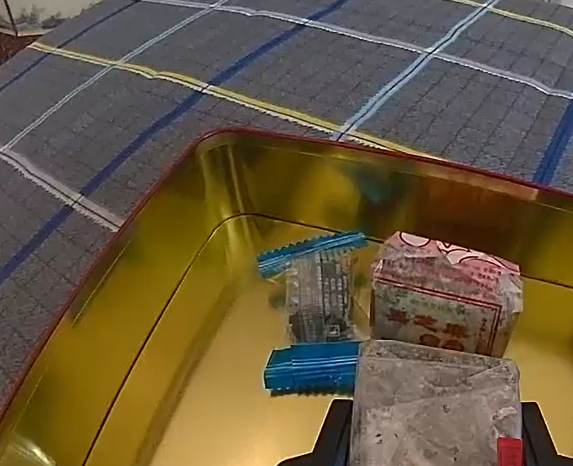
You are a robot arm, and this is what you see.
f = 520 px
Operator: Report the depth value at point 113,9.
Robot: 18.5 inches
Operator: How far is point 440,226 located from point 451,41?
Robot: 8.3 inches
Operator: point 344,281 vs point 297,188, which is further away
Robot: point 297,188
Operator: Please compare point 513,390 and point 440,226 and say which is nearer to the camera.
Robot: point 513,390
